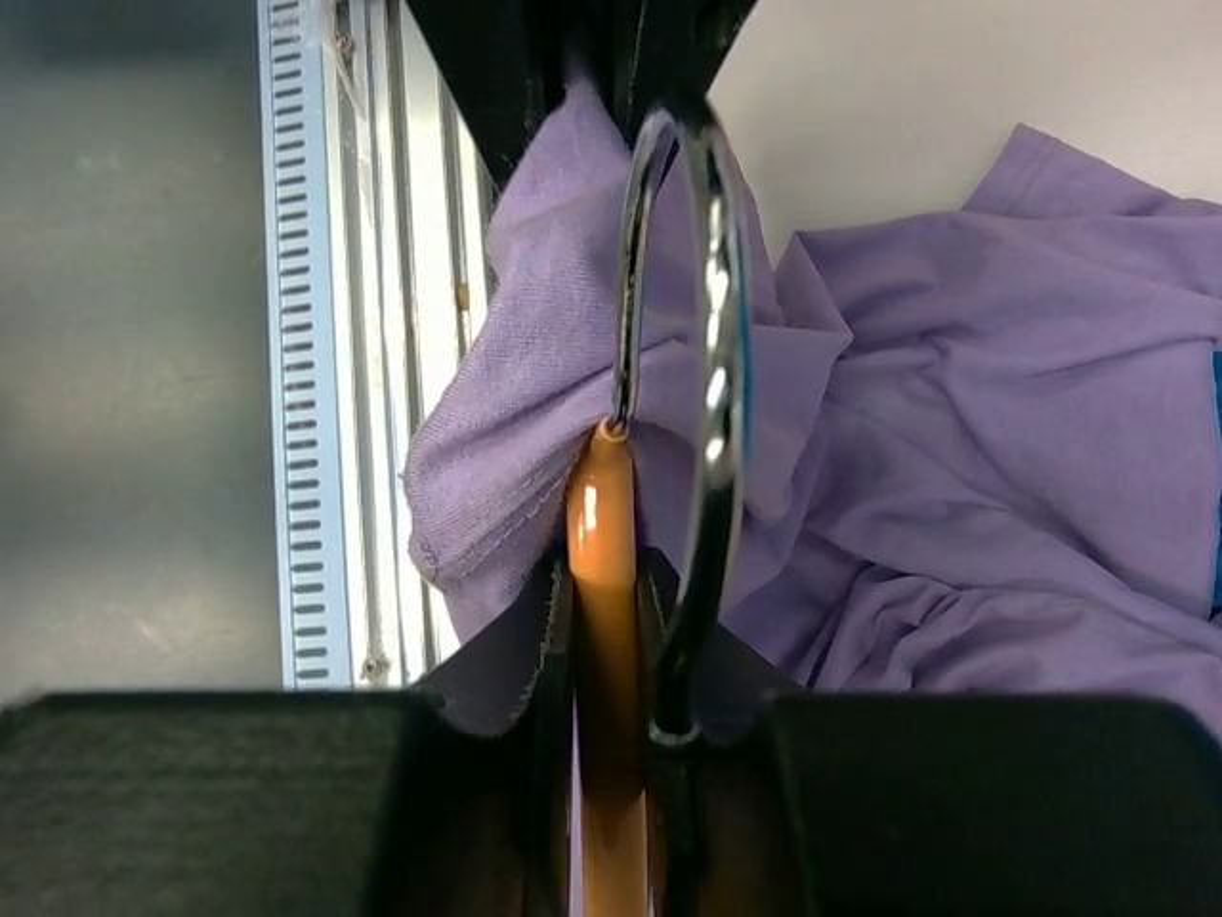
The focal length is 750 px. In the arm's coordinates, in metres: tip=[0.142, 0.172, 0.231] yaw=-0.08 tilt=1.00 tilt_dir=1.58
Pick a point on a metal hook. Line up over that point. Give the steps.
Metal hook: pixel (715, 505)
Going straight down, the gripper lands at: (609, 564)
Error right in the image ≈ 0.023 m
Error up in the image ≈ 0.005 m
Image right, in the arm's axes = (cos(yaw), sin(yaw)) = (cos(-0.08), sin(-0.08)) = (0.997, -0.080)
Image up, in the arm's axes = (-sin(yaw), cos(yaw)) = (0.080, 0.997)
Move = error right × image right + error up × image up = 0.023 × (0.997, -0.080) + 0.005 × (0.080, 0.997) = (0.023, 0.003) m
New position = tip + move = (0.142, 0.172) + (0.023, 0.003) = (0.165, 0.175) m
Length of the move = √(0.023² + 0.003²) = 0.023 m
Lined up before moving (within 0.02 m)? 0.023 ≥ 0.02, so no
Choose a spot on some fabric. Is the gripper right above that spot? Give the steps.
Fabric: pixel (982, 514)
Going straight down, the gripper lands at: (609, 564)
Error right in the image ≈ 0.133 m
Error up in the image ≈ 0.019 m
Image right, in the arm's axes = (cos(yaw), sin(yaw)) = (cos(-0.08), sin(-0.08)) = (0.997, -0.080)
Image up, in the arm's axes = (-sin(yaw), cos(yaw)) = (0.080, 0.997)
Move = error right × image right + error up × image up = 0.133 × (0.997, -0.080) + 0.019 × (0.080, 0.997) = (0.134, 0.008) m
New position = tip + move = (0.142, 0.172) + (0.134, 0.008) = (0.276, 0.180) m
Length of the move = √(0.134² + 0.008²) = 0.134 m
Lined up (within 0.02 m)? 0.134 ≥ 0.02, so no
